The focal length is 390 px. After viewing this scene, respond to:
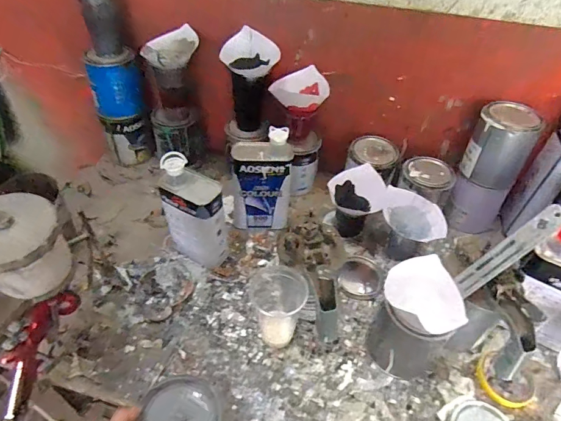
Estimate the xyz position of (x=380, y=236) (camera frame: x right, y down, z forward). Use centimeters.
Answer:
(21.2, 5.5, 83.2)

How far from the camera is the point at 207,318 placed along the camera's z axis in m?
0.683

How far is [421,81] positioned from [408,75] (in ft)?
0.095

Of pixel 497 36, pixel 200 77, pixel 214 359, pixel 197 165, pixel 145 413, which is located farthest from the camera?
pixel 197 165

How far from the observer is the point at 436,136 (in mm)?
840

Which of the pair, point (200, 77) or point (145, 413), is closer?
point (145, 413)

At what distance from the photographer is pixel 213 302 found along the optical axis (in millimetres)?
712

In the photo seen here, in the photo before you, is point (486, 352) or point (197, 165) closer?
point (486, 352)

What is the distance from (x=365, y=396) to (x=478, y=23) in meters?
0.675

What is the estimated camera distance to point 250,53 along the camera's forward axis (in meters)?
0.803

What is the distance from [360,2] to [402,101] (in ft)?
0.704

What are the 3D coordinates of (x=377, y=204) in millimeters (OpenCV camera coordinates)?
(194, -12, 787)

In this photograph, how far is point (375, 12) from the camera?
737 mm

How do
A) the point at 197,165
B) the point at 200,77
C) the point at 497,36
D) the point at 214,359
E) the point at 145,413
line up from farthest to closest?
the point at 197,165
the point at 200,77
the point at 497,36
the point at 214,359
the point at 145,413

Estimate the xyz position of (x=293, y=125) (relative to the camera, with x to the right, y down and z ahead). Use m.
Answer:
(0.027, -0.182, 0.839)

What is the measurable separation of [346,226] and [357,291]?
14.7 cm

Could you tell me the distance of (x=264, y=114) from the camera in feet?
2.777

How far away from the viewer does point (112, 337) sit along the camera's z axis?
665mm

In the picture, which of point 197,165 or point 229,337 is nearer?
point 229,337

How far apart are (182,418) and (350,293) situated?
359mm

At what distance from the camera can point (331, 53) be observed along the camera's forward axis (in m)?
0.787

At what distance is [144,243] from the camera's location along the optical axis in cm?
81.9

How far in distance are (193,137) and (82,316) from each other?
0.453 meters
